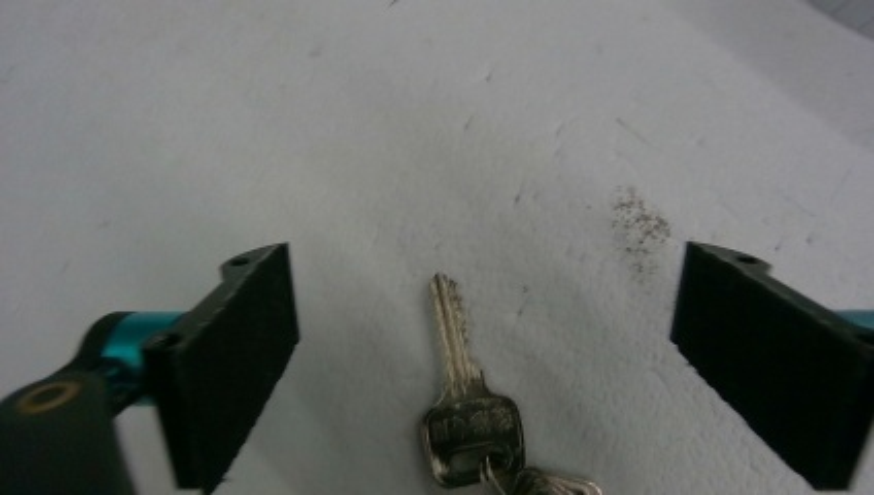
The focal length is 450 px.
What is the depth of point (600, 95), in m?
0.144
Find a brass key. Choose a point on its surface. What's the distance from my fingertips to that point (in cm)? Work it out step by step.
Where the fingertips would meet: at (471, 273), depth ≈ 11.2 cm
Brass key: at (471, 425), depth ≈ 10.7 cm
Forward = object depth - fingertip depth = 10.7 - 11.2 = -0.5 cm
Right of the fingertips ≈ -0.1 cm
Down from the fingertips ≈ 3.6 cm
Straight-line distance = √(forward² + right² + down²) = √((-0.5)² + (-0.1)² + 3.6²) = 3.6 cm
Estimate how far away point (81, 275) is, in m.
0.122
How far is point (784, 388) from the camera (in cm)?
7.0
